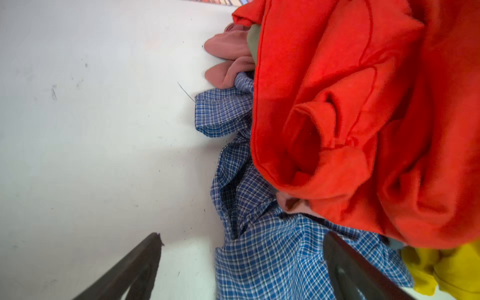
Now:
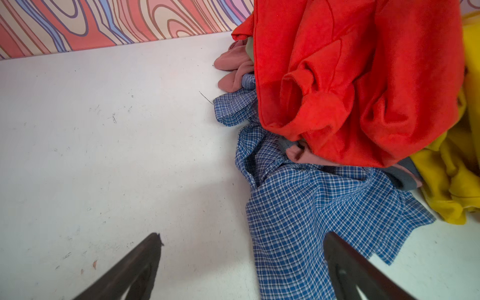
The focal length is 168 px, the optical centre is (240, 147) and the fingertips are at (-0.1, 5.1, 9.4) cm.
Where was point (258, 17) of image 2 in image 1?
[272, 2]
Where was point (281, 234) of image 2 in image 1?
out of view
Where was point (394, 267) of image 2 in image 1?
out of view
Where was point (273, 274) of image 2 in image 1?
out of view
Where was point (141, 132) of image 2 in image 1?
[91, 120]
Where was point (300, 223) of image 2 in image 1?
[279, 290]
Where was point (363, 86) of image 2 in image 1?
[388, 138]
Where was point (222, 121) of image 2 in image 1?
[203, 131]
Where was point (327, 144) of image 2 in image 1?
[331, 205]
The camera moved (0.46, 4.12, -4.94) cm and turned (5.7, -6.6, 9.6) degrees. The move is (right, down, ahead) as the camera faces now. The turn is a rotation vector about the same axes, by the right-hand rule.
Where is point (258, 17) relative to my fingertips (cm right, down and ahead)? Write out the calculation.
Match in image 1: (272, 2)
Lens distortion: small
Corrected for the turn = (272, 2) rotated by (-5.7, 6.6, -9.6) degrees = (267, 22)
Shift in x = 267 − 258 = 9 px, too small to triangulate
Depth by eye ≈ 22.3 cm
Right of the camera ≈ 2.4 cm
Down from the camera ≈ -16.2 cm
Offset = (right, down, depth) − fingertips = (2.4, -16.2, 22.3) − (-0.1, 5.1, 9.4) = (2.5, -21.3, 12.9) cm
Between the fingers? no
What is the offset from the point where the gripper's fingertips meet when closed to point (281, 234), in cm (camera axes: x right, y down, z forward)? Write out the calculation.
Match in image 1: out of view, so can't triangulate
Depth by eye ≈ 16.6 cm
Right of the camera ≈ 4.0 cm
Down from the camera ≈ 8.0 cm
Offset = (right, down, depth) − fingertips = (4.0, 8.0, 16.6) − (-0.1, 5.1, 9.4) = (4.1, 2.9, 7.2) cm
Between the fingers? no
